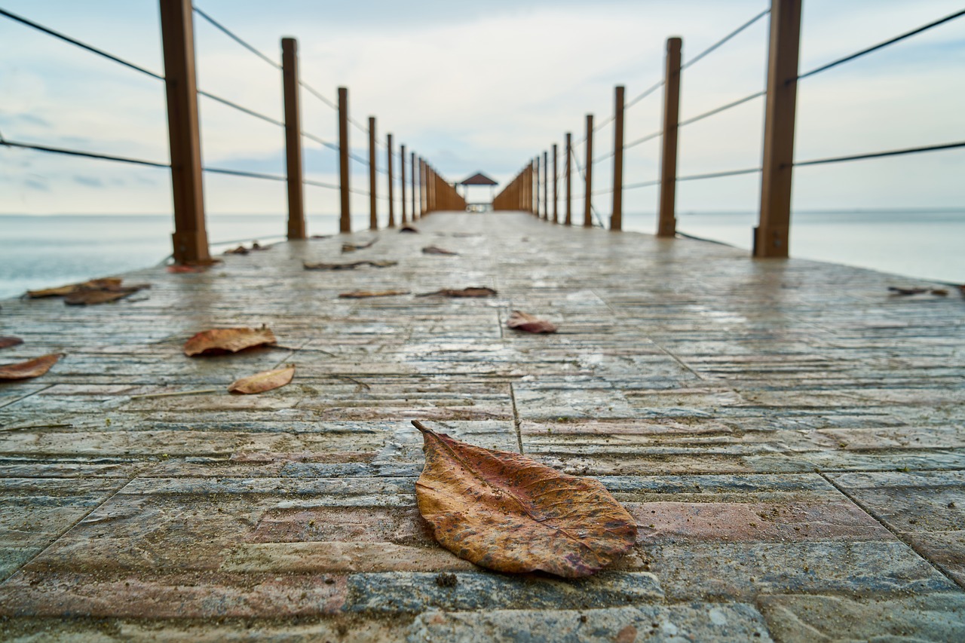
Has the weathered wooden post at column 293, row 136 got more than 200 cm of space between it and the camera?
1. Yes 2. No
1.
what is distance of the surface at column 343, row 544 to the camera
1. 133.3 cm 2. 64.0 cm 3. 92.4 cm 4. 192.2 cm
3.
What's the z-distance of the surface at column 395, row 548 from the camera?
1. 92.1 cm 2. 43.5 cm 3. 9.7 cm 4. 20.6 cm
1.
What depth would a depth sensor at the camera report for the surface at column 454, row 535?
1. 92.3 cm 2. 160.7 cm
1.
Tell me the distance between the camera and the surface at column 725, row 533.
1. 154.5 cm 2. 421.5 cm 3. 255.2 cm 4. 93.5 cm
4.
What's the distance between the weathered wooden post at column 293, row 136 and the surface at column 725, row 533?
1. 603.8 cm 2. 195.8 cm 3. 343.8 cm
3.
